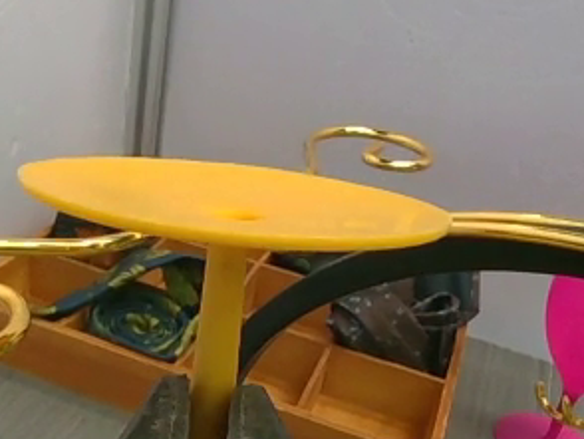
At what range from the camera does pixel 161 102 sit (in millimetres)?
770

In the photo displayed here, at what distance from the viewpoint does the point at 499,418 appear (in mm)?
595

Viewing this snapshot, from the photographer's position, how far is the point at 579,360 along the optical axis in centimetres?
52.5

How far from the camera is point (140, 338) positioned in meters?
0.529

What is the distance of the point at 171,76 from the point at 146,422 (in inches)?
26.73

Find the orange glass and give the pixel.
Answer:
(235,199)

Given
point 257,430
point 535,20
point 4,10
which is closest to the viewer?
point 257,430

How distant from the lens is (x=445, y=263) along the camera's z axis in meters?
0.196

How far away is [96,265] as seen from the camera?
59.2 centimetres

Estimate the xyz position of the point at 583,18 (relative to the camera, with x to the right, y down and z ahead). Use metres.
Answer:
(0.225, -0.154, 0.651)

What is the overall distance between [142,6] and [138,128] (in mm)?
115

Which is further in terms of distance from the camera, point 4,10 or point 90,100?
point 90,100

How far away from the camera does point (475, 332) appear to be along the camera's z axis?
76.5cm

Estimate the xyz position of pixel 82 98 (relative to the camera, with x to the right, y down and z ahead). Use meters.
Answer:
(-0.182, -0.104, 0.675)

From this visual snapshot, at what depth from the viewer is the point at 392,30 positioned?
2.279 ft

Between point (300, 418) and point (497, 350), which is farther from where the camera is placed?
point (497, 350)

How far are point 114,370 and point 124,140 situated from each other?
32.4 cm

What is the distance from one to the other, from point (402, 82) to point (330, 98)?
65 millimetres
